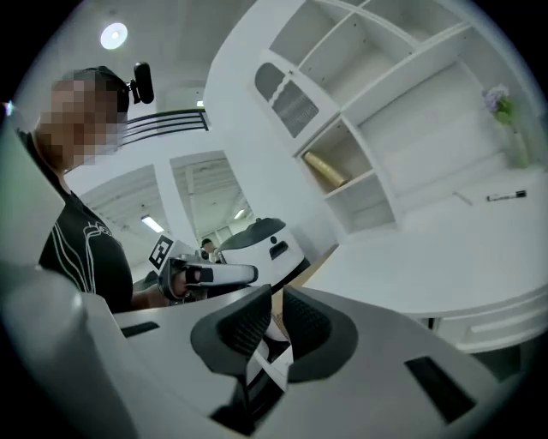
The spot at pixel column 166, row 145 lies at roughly 1310 mm from the camera.
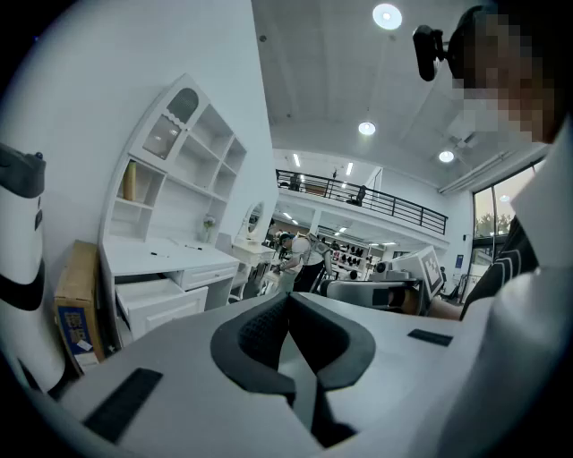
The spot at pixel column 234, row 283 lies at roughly 1724 mm from the camera.
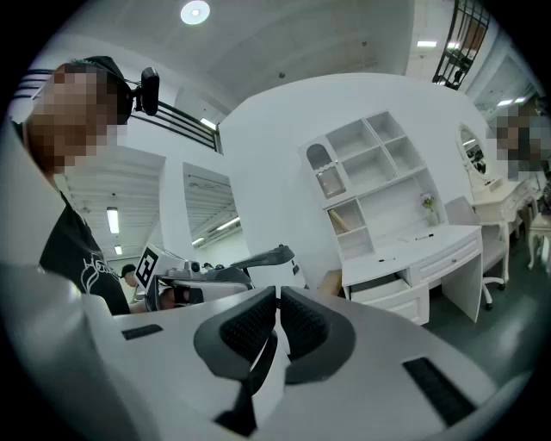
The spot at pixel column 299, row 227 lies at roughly 1452 mm from the camera.
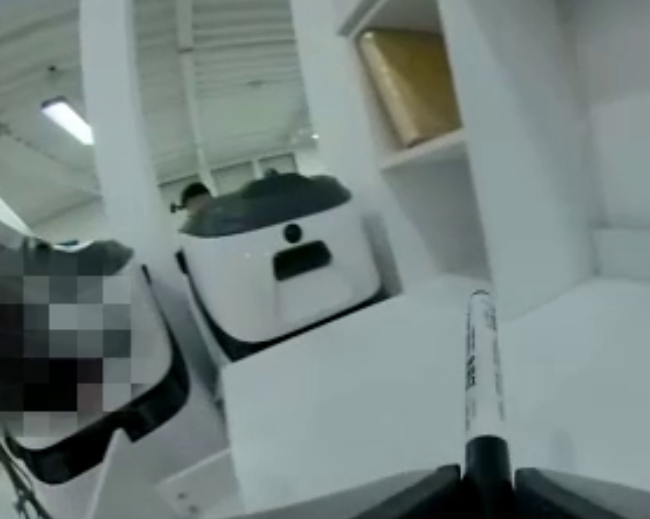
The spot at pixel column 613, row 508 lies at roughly 49 mm from the camera.
